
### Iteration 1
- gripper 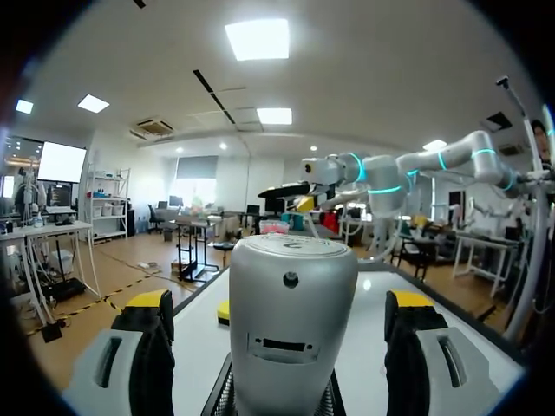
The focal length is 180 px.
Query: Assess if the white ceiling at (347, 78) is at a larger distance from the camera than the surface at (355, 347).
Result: Yes
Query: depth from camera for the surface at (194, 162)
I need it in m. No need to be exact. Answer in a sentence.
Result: It's 4.7 m away.
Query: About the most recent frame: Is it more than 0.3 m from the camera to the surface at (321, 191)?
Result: Yes
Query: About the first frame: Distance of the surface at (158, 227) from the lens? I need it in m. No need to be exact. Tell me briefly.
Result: Roughly 4.4 m from the viewpoint.

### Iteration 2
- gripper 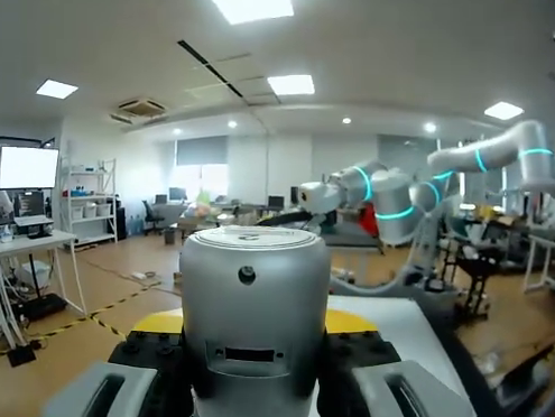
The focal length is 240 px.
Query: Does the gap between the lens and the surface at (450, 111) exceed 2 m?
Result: Yes

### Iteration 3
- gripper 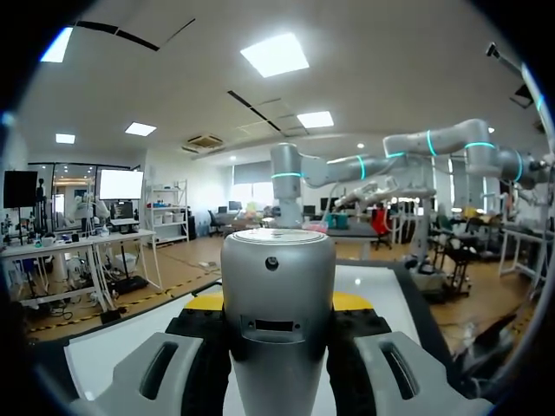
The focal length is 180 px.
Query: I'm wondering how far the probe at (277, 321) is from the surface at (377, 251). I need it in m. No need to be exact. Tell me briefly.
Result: Straight line: 4.1 m.

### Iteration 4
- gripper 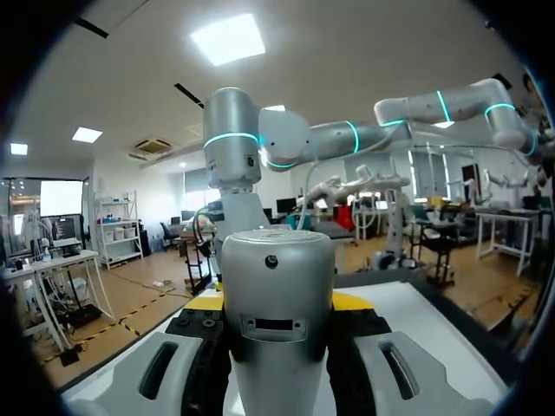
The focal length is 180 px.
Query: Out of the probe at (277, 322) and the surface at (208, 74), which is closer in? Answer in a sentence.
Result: That's the probe at (277, 322).

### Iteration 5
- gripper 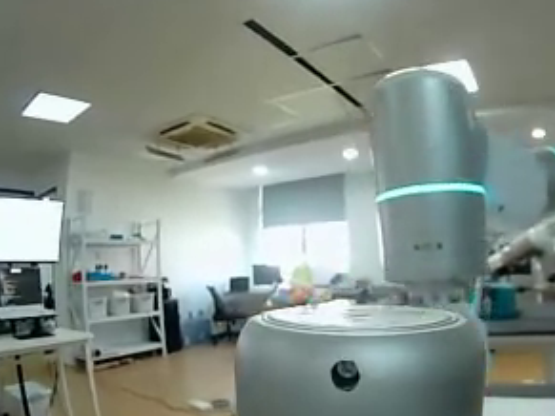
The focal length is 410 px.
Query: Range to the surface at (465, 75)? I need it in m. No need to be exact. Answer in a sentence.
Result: The depth is 3.0 m.

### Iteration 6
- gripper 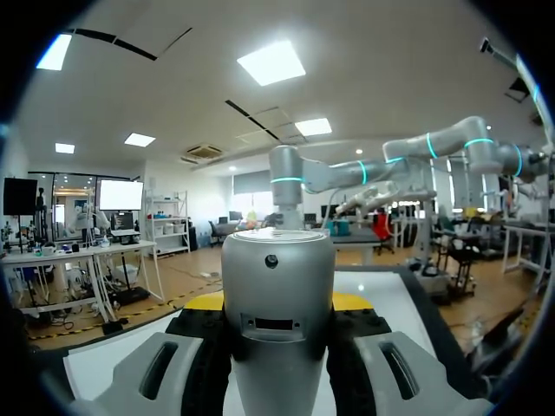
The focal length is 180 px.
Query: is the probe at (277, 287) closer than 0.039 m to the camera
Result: No
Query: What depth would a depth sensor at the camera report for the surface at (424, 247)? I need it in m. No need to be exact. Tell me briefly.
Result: 1.7 m from the camera.
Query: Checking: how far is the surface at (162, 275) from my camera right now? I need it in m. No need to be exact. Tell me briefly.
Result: Roughly 2.6 m.
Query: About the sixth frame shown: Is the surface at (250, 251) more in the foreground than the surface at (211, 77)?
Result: Yes
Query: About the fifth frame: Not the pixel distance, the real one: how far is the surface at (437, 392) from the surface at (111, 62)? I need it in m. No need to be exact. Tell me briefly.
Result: Straight line: 3.4 m.
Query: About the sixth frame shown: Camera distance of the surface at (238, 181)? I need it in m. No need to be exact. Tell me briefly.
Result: Depth: 5.6 m.
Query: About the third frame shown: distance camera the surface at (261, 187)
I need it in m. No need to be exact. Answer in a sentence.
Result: I'd say 5.4 m.
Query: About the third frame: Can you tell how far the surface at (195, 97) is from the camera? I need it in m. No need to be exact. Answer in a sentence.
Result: It's about 2.1 m away.
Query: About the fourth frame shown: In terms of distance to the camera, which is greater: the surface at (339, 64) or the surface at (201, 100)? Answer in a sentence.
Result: My answer is the surface at (201, 100).
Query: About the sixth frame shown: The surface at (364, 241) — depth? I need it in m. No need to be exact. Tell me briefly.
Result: 1.5 m from the camera.
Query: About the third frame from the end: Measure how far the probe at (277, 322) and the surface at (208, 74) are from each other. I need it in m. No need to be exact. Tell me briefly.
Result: Best guess: 2.5 m.
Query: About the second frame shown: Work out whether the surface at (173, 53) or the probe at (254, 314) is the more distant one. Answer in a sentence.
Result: The farther one is the surface at (173, 53).
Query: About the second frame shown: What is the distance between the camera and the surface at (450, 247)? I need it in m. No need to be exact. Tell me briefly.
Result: Depth: 2.2 m.
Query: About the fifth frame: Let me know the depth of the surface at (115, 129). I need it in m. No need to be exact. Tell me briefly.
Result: Approximately 4.2 m.
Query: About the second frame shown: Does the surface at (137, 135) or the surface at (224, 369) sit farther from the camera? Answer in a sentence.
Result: The surface at (137, 135), it's more distant.
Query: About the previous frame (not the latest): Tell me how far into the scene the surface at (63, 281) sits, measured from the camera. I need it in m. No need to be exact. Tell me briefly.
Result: Approximately 4.4 m.
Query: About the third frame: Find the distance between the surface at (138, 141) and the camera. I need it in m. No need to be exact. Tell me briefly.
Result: 3.2 m from the camera.
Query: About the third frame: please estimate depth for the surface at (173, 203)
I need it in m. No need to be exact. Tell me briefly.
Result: About 4.5 m.
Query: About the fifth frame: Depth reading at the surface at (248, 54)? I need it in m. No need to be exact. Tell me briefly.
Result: Looks like 3.0 m.
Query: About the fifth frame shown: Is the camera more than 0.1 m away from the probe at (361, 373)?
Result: No
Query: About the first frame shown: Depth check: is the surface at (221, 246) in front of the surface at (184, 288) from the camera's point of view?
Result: No
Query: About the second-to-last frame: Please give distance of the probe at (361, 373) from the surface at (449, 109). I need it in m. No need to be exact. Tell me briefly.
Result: Looks like 0.3 m.
